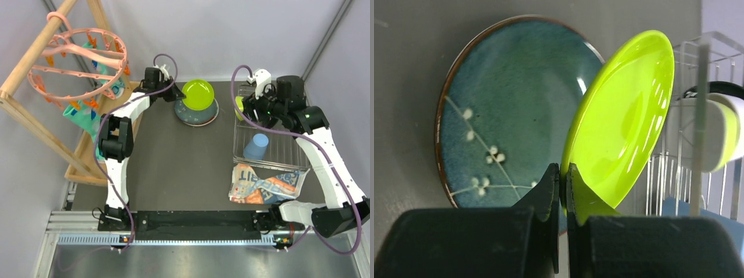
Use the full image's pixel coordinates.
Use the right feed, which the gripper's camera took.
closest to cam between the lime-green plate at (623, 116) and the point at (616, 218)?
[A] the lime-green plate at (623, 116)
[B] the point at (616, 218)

[B]

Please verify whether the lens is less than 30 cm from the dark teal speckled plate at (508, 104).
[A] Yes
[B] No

[A]

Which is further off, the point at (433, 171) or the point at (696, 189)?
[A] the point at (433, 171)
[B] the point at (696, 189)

[B]

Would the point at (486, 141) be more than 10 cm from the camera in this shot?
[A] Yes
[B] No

[A]

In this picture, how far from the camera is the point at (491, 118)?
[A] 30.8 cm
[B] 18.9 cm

[B]

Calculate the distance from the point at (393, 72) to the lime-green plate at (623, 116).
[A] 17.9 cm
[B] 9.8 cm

[A]

